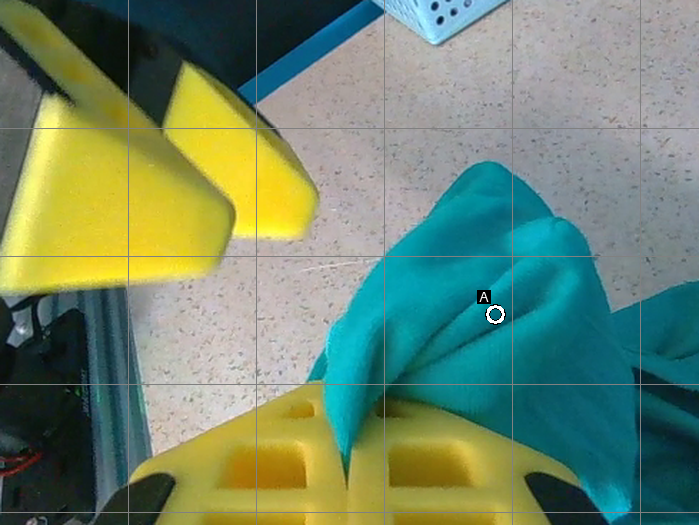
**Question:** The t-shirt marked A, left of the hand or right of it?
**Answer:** Right

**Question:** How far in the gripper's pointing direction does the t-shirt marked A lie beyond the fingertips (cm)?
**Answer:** ~0.5 centimetres

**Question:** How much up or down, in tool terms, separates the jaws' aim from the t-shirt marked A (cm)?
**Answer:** Up: 1.6 centimetres

